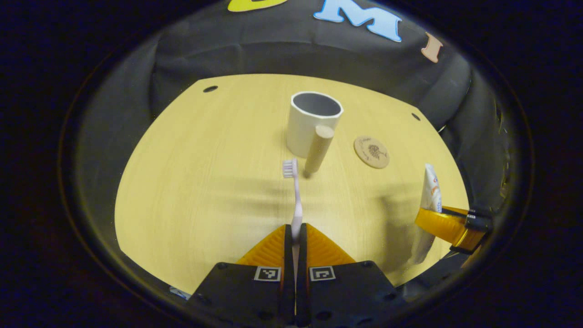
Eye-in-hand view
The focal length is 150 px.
The z-distance from the camera to the spot at 390,204 is 20 cm.
The spot at 390,204 and the spot at 300,181 sit about 16 cm from each other.
From the spot at 167,184 to the spot at 273,237 it is 21 cm.
Measured from the camera, the closer of the spot at 167,184 and the spot at 191,137 is the spot at 167,184.
The spot at 229,153 has a depth from the camera of 23 cm.
Comparing how far the spot at 273,237 and the spot at 300,181 are from the camera, the nearer is the spot at 273,237.
